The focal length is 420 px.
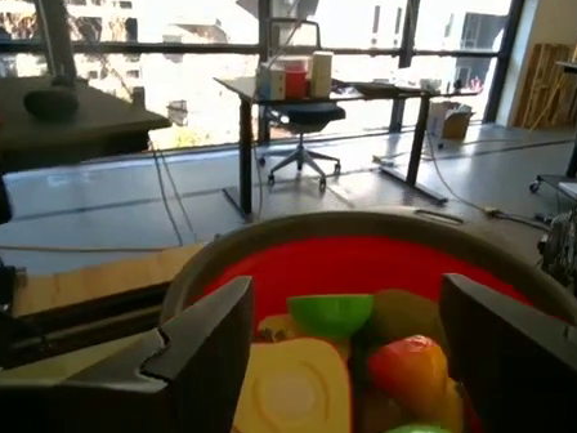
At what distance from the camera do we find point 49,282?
1.873 feet

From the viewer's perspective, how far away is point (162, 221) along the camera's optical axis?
2.575 metres

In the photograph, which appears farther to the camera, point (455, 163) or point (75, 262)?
point (455, 163)

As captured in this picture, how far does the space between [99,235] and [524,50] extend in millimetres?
4540

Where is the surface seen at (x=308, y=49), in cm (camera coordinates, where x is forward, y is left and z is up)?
(337.7, -16.7, 135.6)

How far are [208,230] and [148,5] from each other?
5.912 feet

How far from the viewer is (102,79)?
3186 millimetres

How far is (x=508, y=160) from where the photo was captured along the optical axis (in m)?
3.758

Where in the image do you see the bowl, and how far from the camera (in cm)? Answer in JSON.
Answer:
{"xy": [332, 313], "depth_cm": 21.6}

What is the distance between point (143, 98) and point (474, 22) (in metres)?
3.454

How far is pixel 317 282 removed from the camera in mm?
268

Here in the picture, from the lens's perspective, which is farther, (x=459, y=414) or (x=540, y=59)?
(x=540, y=59)

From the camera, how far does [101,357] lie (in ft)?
0.845

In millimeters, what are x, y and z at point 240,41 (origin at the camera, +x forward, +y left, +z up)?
(3400, 386, 1415)

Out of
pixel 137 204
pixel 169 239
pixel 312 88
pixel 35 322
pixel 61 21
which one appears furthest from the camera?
pixel 137 204

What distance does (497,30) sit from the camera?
4.447m

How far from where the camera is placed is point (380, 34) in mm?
3893

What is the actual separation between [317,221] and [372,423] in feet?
0.433
